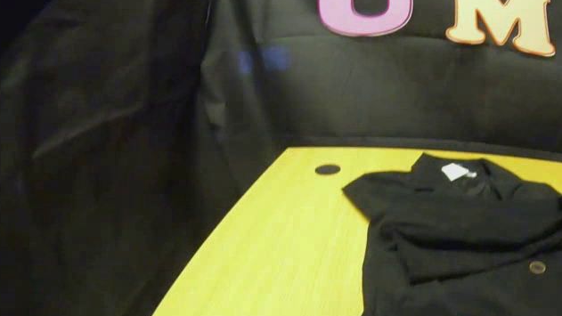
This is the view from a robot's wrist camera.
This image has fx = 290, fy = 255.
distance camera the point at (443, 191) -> I'd estimate 38.6 cm.
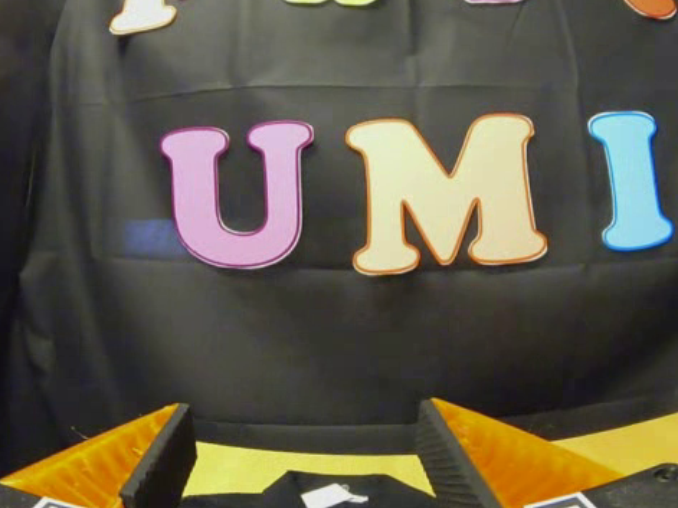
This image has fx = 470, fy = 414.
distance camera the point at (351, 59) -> I'd estimate 74.7 cm.
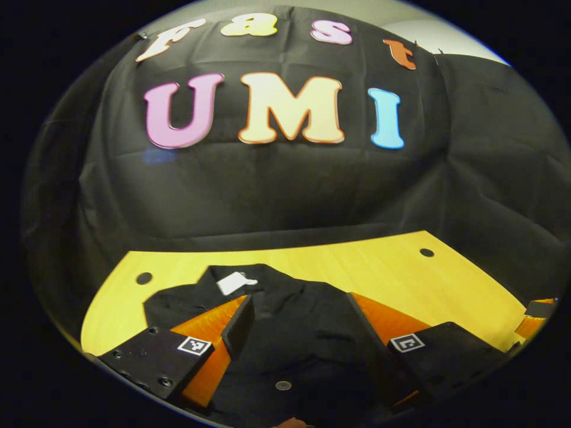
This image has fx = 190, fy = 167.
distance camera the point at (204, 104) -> I'd estimate 46.5 cm.
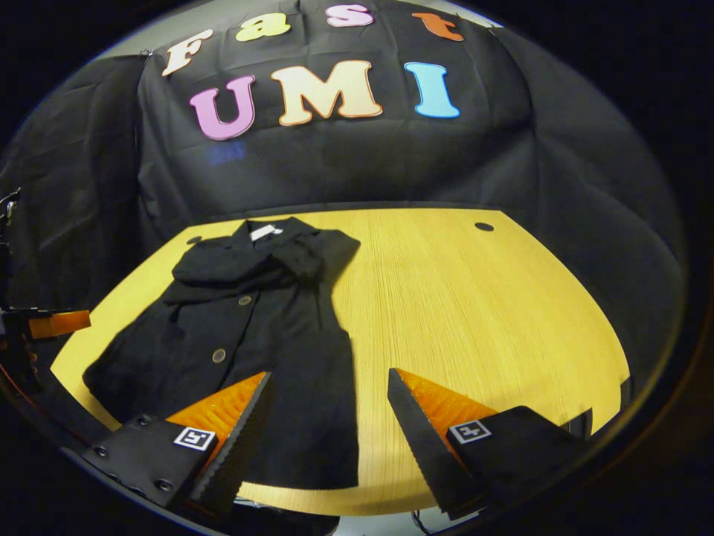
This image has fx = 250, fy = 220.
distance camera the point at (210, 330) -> I'd estimate 29.4 cm.
